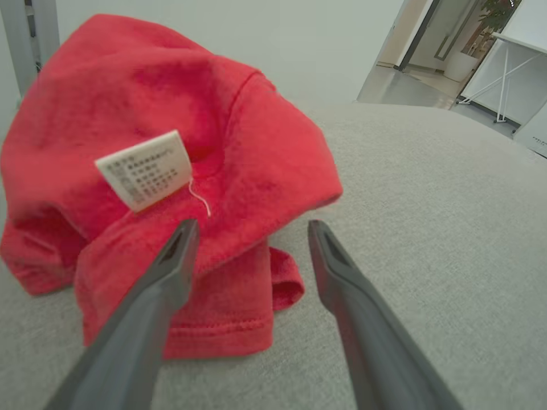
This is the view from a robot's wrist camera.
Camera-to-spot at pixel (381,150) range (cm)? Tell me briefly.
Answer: Looks like 37.9cm.
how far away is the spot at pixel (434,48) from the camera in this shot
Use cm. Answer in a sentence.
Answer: The camera is 385.5cm from the spot at pixel (434,48).
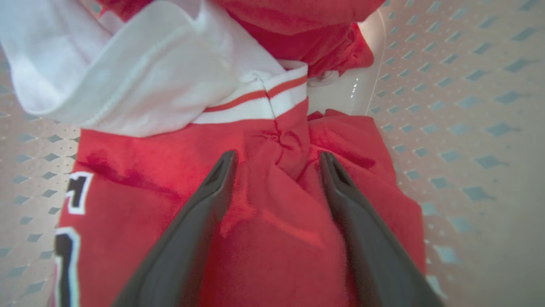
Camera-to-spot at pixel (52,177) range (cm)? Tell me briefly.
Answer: Looks like 11.5cm.
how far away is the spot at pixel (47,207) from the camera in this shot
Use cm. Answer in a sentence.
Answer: The camera is 11.2cm from the spot at pixel (47,207).
